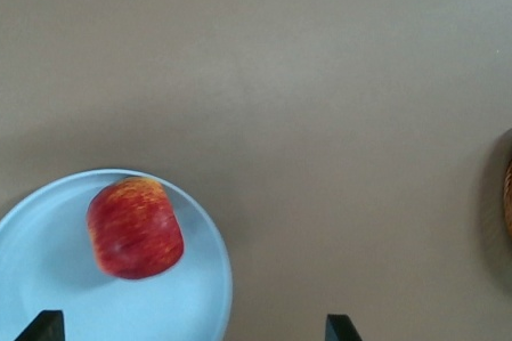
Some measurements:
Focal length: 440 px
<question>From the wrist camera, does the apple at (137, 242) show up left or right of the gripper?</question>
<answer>left</answer>
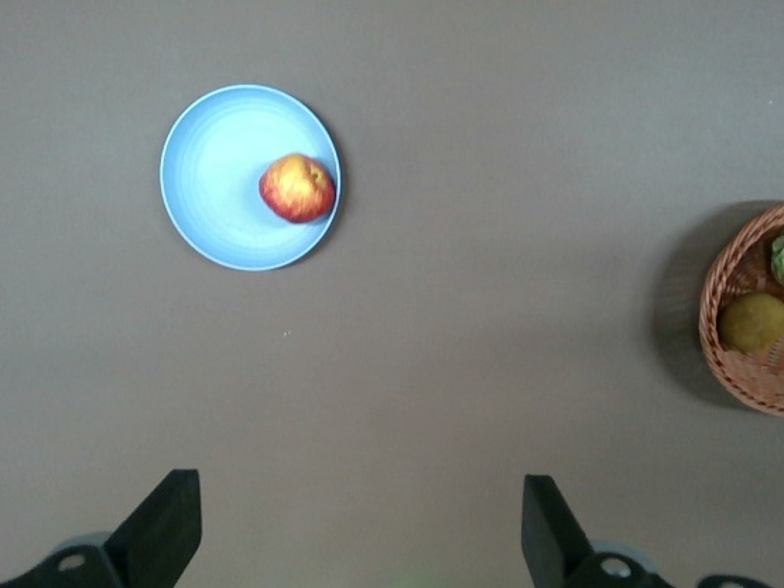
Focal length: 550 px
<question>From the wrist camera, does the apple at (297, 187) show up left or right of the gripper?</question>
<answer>left</answer>
